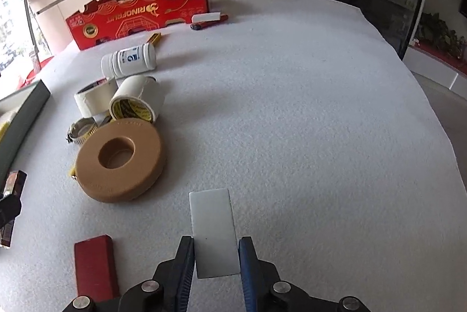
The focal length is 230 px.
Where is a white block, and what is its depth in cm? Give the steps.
Position in the image: (213, 226)
Edges: (209, 190), (219, 276)
Apparent size = √((219 - 209)² + (276 - 190)²) = 87 px
Actual size ≈ 4.8 cm
Depth = focal length × actual size / apparent size = 230 × 4.8 / 87 = 12.7 cm
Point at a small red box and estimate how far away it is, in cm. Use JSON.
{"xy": [166, 0], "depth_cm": 29.9}
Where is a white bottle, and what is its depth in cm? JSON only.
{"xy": [133, 60], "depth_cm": 24.1}
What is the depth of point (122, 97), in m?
0.18
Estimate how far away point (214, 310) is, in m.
0.13
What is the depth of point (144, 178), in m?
0.17
